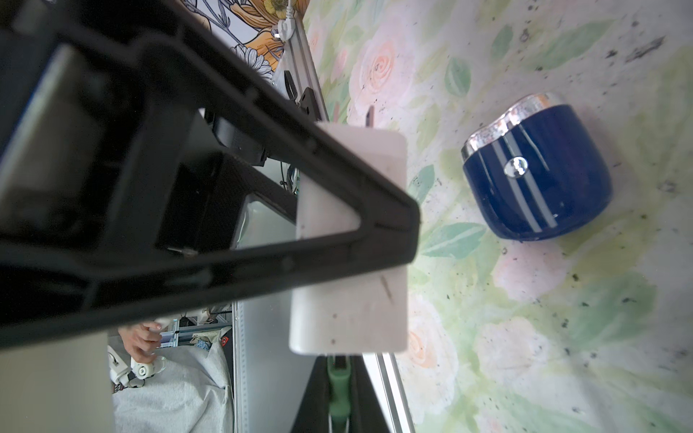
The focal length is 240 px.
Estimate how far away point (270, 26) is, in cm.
51.1
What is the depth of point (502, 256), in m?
0.16
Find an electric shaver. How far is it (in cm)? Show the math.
Location: (536, 169)
Edge pixels: (503, 114), (567, 232)
Size in pixels = √((567 − 503)² + (232 − 114)²) = 134 px
Real size ≈ 6.5 cm
Depth = focal length × real size / size in pixels = 240 × 6.5 / 134 = 11.6 cm
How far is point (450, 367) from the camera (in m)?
0.18
